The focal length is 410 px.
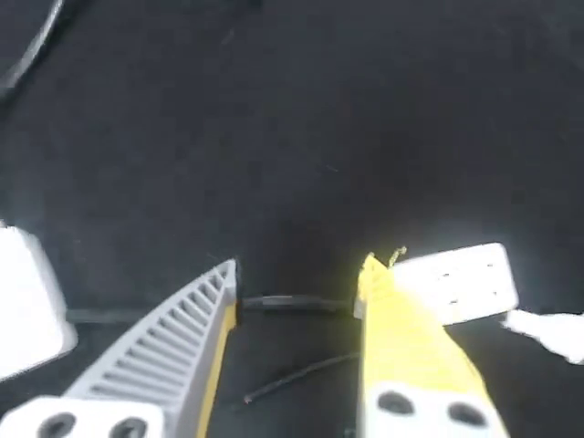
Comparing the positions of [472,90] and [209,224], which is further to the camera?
[472,90]

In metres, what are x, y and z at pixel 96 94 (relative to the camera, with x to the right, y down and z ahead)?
(-0.092, -0.059, 0.206)

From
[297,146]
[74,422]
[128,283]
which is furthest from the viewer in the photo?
[297,146]

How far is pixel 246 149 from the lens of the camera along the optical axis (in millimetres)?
210

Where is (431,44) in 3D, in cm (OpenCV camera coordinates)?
(8.8, -10.0, 24.7)

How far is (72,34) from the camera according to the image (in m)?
0.213

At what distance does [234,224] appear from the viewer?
19.9cm

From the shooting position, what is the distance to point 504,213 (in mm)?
222

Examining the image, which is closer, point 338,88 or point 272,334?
point 272,334

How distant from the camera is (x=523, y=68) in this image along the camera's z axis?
253 millimetres

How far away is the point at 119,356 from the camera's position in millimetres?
89

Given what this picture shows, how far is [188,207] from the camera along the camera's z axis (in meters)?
0.197

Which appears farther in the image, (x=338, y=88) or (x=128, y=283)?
(x=338, y=88)

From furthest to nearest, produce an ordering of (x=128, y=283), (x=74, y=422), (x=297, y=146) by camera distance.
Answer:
1. (x=297, y=146)
2. (x=128, y=283)
3. (x=74, y=422)

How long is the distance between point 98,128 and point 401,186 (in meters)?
0.154

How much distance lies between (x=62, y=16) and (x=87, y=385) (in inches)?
8.07

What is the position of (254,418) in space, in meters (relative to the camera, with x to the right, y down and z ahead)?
(-0.012, 0.087, 0.178)

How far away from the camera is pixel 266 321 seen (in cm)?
18.9

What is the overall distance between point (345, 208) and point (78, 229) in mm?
126

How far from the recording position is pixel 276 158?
0.211 meters

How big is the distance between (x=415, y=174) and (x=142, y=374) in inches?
6.92

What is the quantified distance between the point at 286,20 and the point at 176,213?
126 mm

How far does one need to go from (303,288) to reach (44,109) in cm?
15.1
